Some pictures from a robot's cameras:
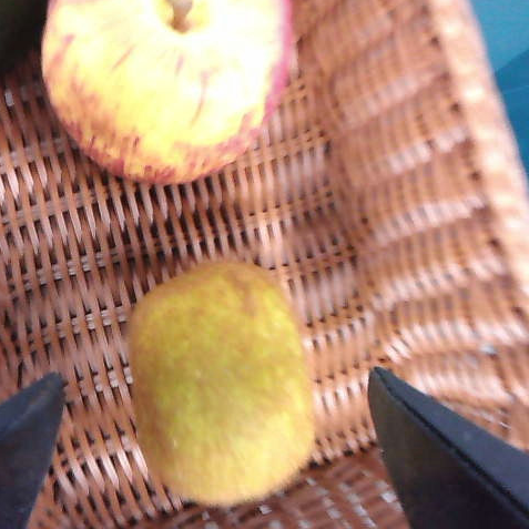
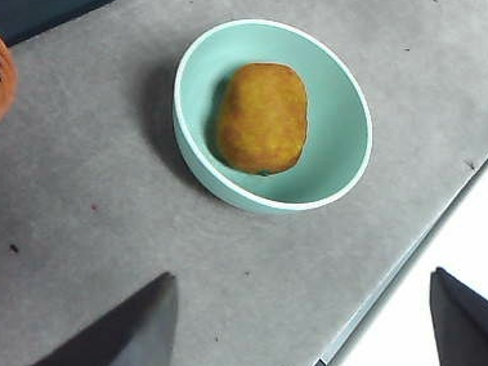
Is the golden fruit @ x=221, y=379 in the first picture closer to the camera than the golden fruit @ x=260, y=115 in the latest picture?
yes
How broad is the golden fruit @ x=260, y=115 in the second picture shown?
2.1 inches
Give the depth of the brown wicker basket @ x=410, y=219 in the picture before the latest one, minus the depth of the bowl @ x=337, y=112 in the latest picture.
-8.1 inches
